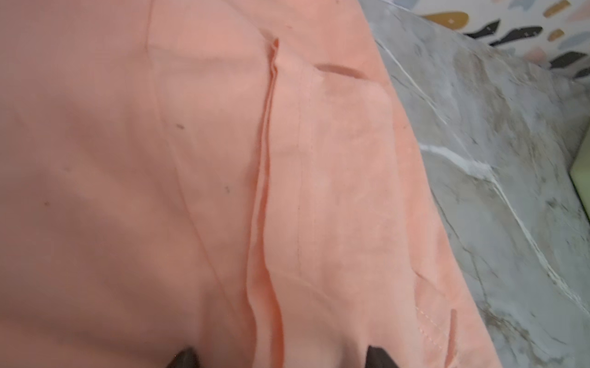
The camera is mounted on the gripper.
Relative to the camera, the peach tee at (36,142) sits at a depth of 8.6 cm.
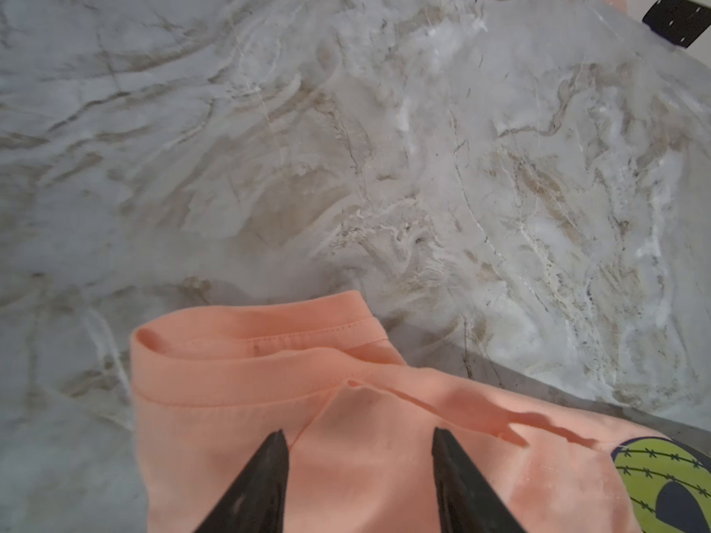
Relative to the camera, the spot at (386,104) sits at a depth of 18.4 cm.
